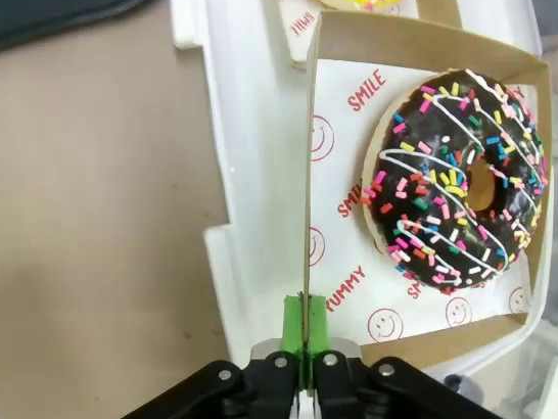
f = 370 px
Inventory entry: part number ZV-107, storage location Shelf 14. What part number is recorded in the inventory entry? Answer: The recorded part number is ZV-107.
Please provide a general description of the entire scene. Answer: A gripper with green fingertips is positioned at the edge of an open cardboard box holding a chocolate-coated donut with colourful sprinkles and white icing lines. The box is lined with white paper printed with red smiling faces and words, and it rests on a white surface. A plain brownish surface occupies the left side of the view.
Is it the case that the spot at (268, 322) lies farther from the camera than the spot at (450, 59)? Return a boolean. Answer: True
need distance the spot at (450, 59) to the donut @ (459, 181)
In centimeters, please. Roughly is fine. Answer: Roughly 5cm.
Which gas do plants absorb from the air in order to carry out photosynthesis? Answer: Plants absorb carbon dioxide from the air in order to carry out photosynthesis.
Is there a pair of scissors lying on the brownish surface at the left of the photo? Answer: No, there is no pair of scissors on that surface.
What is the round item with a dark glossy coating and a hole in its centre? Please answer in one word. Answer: Donut
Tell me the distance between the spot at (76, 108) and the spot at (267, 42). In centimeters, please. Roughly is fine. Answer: Roughly 12cm.
